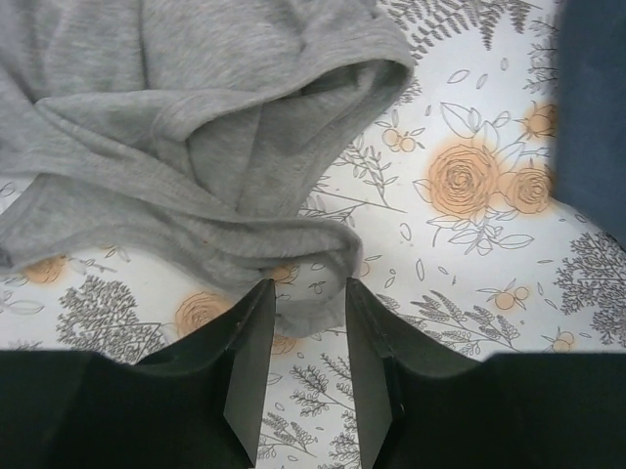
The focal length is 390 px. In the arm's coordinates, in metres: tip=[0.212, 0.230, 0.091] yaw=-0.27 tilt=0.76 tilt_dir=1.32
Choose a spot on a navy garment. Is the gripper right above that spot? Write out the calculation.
Navy garment: at (590, 165)
Spot straight below the gripper: (313, 258)
Error right in the picture ≈ 0.151 m
Error up in the picture ≈ 0.053 m
Picture right, in the arm's axes = (cos(yaw), sin(yaw)) = (cos(-0.27), sin(-0.27)) = (0.964, -0.267)
Picture up, in the arm's axes = (-sin(yaw), cos(yaw)) = (0.267, 0.964)
Move = error right · picture right + error up · picture up = 0.151 · (0.964, -0.267) + 0.053 · (0.267, 0.964) = (0.160, 0.011) m
Target = tip + move = (0.212, 0.230) + (0.160, 0.011) = (0.372, 0.241) m
Distance to move = √(0.160² + 0.011²) = 0.160 m
Lined up (within 0.02 m)? 0.160 ≥ 0.02, so no
